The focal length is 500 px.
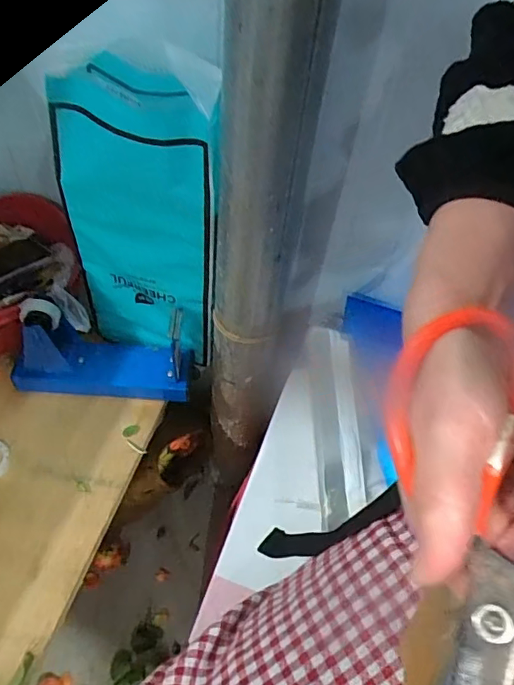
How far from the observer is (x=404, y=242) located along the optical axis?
52.5 centimetres

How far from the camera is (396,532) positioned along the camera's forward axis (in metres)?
0.328

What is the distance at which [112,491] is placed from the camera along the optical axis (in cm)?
53.2

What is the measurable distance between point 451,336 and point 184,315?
0.392 meters

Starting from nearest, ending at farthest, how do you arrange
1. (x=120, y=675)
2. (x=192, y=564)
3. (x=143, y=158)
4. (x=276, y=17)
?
(x=276, y=17) < (x=143, y=158) < (x=120, y=675) < (x=192, y=564)

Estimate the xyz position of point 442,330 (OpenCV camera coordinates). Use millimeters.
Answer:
(76, -5, 206)

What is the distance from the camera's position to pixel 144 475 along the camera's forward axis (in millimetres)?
751

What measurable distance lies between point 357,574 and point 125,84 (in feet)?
1.385

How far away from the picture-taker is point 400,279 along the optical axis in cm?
56.1

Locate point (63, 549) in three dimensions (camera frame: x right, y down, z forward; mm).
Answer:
(-190, 203, 495)

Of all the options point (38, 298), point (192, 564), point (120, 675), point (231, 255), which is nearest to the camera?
point (231, 255)

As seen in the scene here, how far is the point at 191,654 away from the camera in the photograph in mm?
322

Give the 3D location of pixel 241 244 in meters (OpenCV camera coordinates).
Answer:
(-0.013, -0.086, 0.440)

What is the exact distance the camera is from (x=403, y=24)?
404 mm

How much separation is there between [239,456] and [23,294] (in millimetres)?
407

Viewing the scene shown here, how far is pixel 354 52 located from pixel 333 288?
0.248 meters

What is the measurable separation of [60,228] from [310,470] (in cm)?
41.5

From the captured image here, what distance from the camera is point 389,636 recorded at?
0.288m

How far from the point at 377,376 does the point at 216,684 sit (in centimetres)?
33.5

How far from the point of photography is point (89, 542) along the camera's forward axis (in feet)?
1.639

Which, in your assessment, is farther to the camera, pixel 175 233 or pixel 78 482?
pixel 78 482

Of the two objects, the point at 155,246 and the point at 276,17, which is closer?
the point at 276,17
